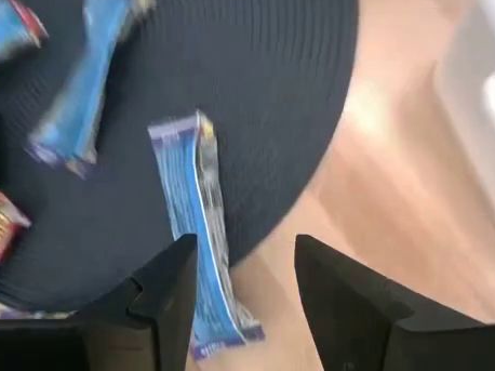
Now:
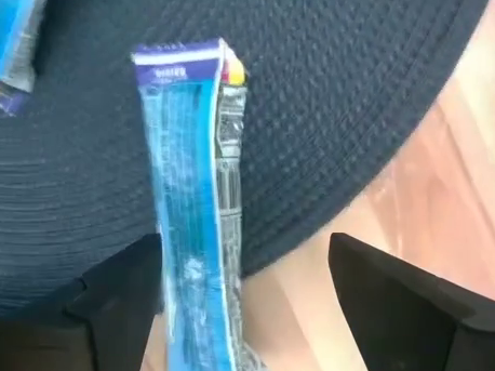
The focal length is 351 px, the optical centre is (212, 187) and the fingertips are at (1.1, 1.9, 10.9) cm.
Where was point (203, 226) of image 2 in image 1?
[197, 225]
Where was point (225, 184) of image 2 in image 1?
[208, 195]
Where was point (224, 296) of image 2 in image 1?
[216, 264]
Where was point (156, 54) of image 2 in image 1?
[160, 126]
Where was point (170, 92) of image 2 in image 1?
[169, 149]
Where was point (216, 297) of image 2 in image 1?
[212, 261]
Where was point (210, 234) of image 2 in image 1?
[201, 230]
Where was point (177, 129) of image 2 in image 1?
[175, 169]
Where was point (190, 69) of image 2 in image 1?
[180, 131]
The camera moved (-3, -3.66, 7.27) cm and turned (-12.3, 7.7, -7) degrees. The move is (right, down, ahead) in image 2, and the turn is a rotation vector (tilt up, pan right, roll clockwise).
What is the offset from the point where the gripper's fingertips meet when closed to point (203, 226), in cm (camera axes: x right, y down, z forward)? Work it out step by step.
In image 1: (197, 225)
Lens distortion: small
Corrected for the turn = (197, 225) rotated by (12.3, -7.7, 7) degrees = (149, 144)
Disparity in y = 144 − 226 = -82 px
Pixels from centre = 144 − 187 = -43 px
Depth = (focal length × move down − pixels from centre × move ahead) ÷ disparity = (351 × (-3.66) − (-43) × 7.27) ÷ (-82) = (-1284.66 − (-312.61)) ÷ (-82) = -972.05 ÷ (-82) = 11.9 cm
Right of the camera = (x − centre x) × depth ÷ focal length = (203 − 212) × 11.9 ÷ 351 = -0.3 cm
Down from the camera = (y − centre y) × depth ÷ focal length = (226 − 187) × 11.9 ÷ 351 = 1.3 cm
Offset = (right, down, depth) − fingertips = (-0.3, 1.3, 11.9) − (1.1, 1.9, 10.9) = (-1.4, -0.6, 1.0) cm
Would closing now pinch that exact spot? maybe
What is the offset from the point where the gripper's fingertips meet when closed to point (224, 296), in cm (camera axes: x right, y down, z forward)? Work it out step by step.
In image 1: (216, 264)
Lens distortion: small
Corrected for the turn = (216, 264) rotated by (12.3, -7.7, 7) degrees = (164, 185)
Disparity in y = 185 − 296 = -111 px
Pixels from centre = 185 − 187 = -2 px
Depth = (focal length × move down − pixels from centre × move ahead) ÷ disparity = (351 × (-3.66) − (-2) × 7.27) ÷ (-111) = (-1284.66 − (-14.54)) ÷ (-111) = -1270.12 ÷ (-111) = 11.4 cm
Right of the camera = (x − centre x) × depth ÷ focal length = (224 − 212) × 11.4 ÷ 351 = 0.4 cm
Down from the camera = (y − centre y) × depth ÷ focal length = (296 − 187) × 11.4 ÷ 351 = 3.5 cm
Offset = (right, down, depth) − fingertips = (0.4, 3.5, 11.4) − (1.1, 1.9, 10.9) = (-0.7, 1.6, 0.5) cm
Would closing now pinch that exact spot? maybe
